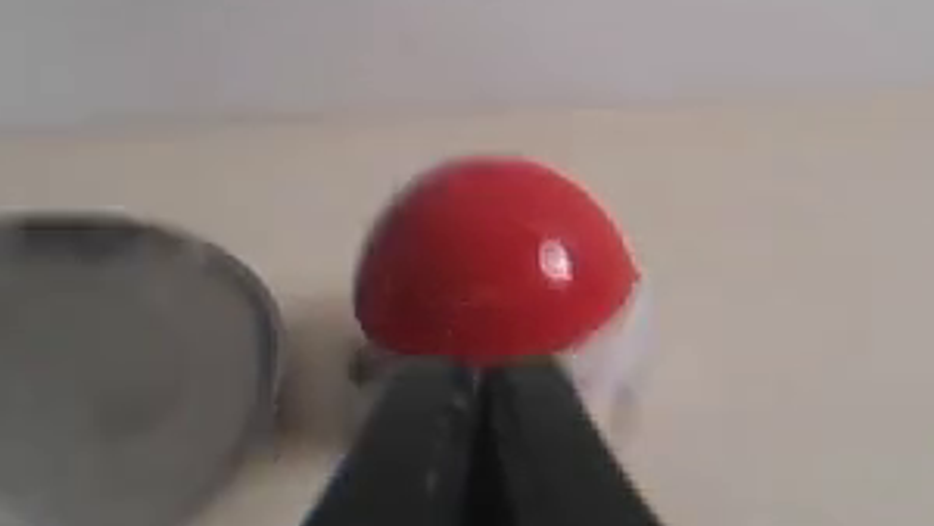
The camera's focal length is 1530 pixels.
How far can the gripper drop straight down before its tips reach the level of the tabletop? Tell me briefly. The drop is 0.229m.
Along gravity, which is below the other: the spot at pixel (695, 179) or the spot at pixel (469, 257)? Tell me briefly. The spot at pixel (695, 179) is lower.
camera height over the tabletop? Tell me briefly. It's 0.304m up.
